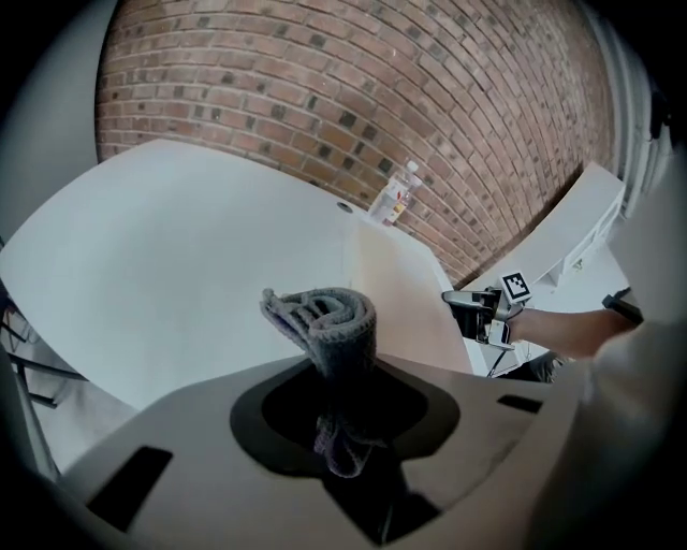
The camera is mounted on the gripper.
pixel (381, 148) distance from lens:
43.6 cm
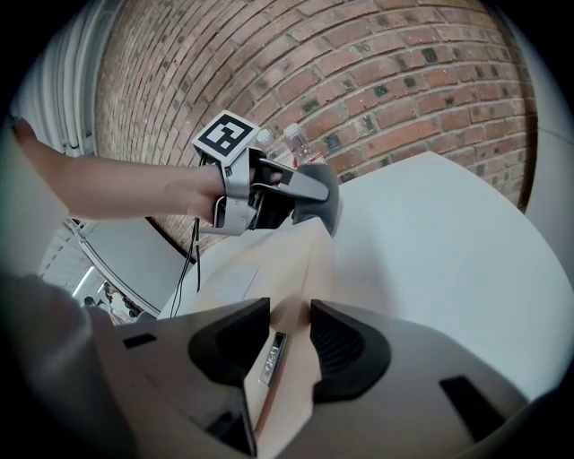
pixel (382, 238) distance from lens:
17.3 cm
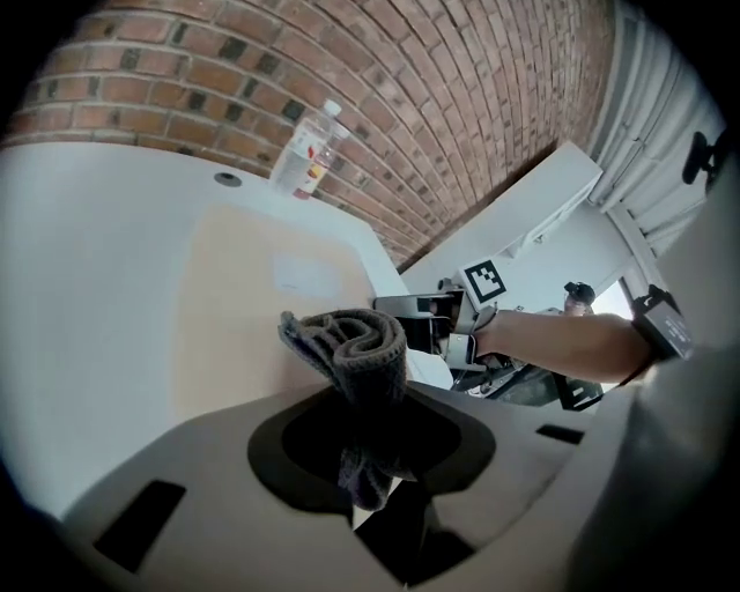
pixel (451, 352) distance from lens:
22.2 cm
